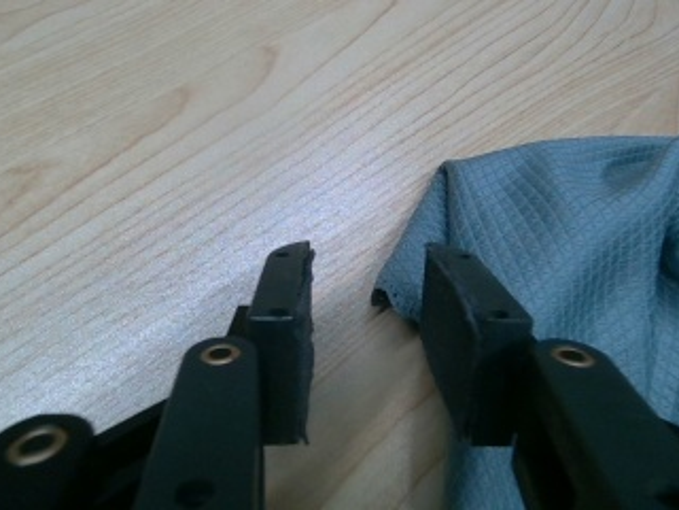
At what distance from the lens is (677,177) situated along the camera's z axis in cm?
11.5

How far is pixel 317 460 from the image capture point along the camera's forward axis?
4.02 inches

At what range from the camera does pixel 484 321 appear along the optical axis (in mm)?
70

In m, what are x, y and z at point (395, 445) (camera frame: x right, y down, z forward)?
(0.013, 0.044, 0.106)

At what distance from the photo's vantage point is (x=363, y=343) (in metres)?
0.115

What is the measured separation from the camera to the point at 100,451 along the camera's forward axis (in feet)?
0.200

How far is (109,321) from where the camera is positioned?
108 millimetres

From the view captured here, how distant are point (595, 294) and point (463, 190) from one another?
0.036m

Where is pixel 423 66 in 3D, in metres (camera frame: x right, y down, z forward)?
(0.029, -0.066, 0.162)

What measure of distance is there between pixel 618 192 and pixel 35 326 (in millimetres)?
139

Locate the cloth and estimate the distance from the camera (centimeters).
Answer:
[616, 245], 10.1 centimeters

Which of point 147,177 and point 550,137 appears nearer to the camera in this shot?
point 147,177

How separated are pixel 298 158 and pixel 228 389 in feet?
0.289

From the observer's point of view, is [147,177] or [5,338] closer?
[5,338]

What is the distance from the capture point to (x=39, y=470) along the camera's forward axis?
0.052m

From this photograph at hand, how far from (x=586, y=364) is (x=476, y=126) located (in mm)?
106

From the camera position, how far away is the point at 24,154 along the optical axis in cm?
12.4

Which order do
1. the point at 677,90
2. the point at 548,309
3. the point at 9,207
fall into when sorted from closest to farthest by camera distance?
the point at 548,309, the point at 9,207, the point at 677,90
